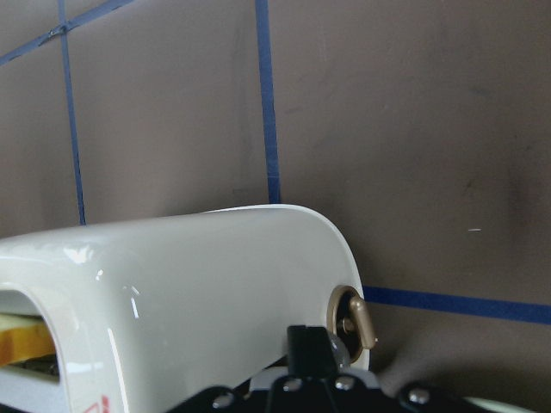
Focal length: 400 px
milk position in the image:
not in view
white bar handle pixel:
not visible
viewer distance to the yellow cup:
no yellow cup in view
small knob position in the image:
(355, 317)
